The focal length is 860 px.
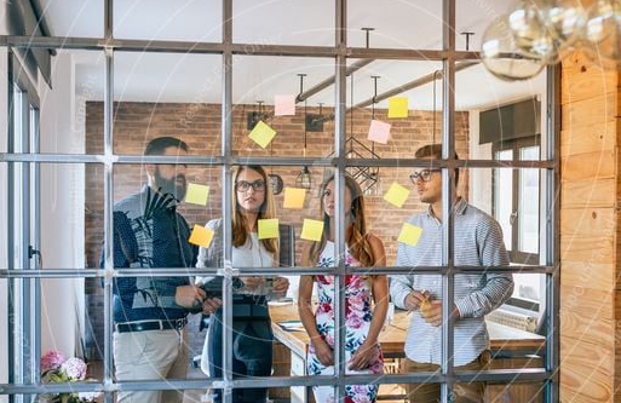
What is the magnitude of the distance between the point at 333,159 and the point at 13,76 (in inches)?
38.0

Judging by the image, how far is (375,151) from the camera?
2.59 metres

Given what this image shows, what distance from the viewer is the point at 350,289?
262 cm

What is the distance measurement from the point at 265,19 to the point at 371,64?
35 cm

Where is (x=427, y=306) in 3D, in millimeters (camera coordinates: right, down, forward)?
(364, 327, 2648)

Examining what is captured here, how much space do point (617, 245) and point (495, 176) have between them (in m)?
0.41

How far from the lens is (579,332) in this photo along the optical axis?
2633mm

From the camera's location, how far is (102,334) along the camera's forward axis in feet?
8.30

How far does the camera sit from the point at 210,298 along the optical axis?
256 centimetres

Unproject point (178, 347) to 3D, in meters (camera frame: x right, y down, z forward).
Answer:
(-0.40, 0.44, 2.58)

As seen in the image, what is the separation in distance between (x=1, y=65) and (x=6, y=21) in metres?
0.16

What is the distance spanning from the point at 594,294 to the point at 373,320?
2.20 ft

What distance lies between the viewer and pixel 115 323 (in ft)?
8.32

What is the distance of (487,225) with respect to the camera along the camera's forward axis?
8.68ft

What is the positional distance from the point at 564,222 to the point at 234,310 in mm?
1068

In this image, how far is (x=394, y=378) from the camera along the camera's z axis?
2.63 m

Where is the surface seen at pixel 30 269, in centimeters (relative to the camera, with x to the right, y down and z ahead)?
(-81, 20, 250)

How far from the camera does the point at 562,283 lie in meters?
2.69
